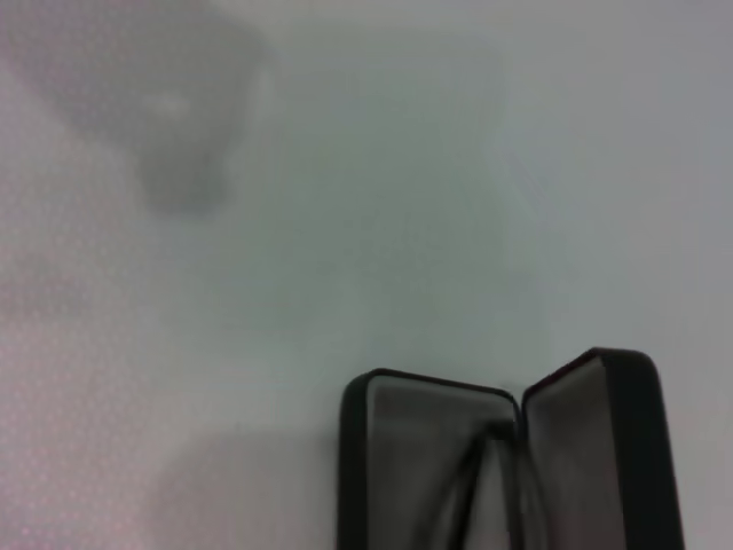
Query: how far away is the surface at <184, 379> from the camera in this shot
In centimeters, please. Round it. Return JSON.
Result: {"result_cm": 22}
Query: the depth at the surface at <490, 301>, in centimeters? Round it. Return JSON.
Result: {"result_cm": 30}
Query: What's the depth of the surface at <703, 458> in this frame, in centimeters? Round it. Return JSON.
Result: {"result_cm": 35}
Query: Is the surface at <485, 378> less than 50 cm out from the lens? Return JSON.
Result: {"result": true}
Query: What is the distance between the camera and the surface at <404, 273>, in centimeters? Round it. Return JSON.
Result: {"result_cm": 28}
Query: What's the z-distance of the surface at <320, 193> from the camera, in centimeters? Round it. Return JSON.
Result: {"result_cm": 27}
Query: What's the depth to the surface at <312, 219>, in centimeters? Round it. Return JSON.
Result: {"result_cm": 26}
